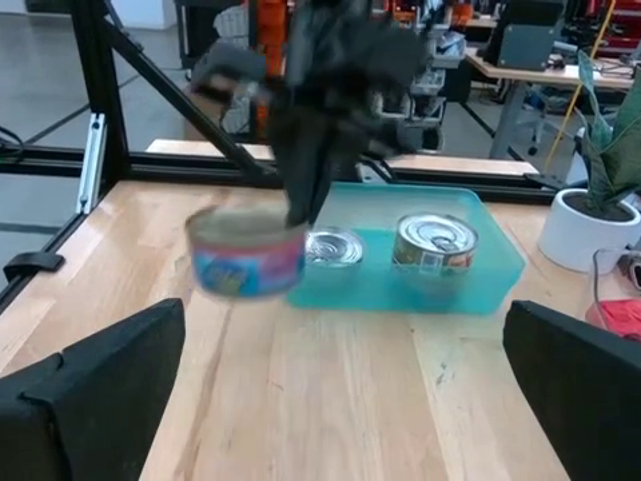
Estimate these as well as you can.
direct distance the surface at (238, 82)–the surface at (492, 88):
4093 millimetres
camera range to the surface at (334, 344):
420 millimetres
the surface at (55, 239) camera depth:
521 millimetres
depth to the surface at (433, 278):
448 millimetres
spatial distance the surface at (55, 239) to the surface at (334, 344):
374 millimetres
the surface at (492, 88)/the surface at (114, 392) closer to camera:
the surface at (114, 392)
the surface at (238, 82) depth (from camera):
276 millimetres
the surface at (287, 322) depth:
439 millimetres
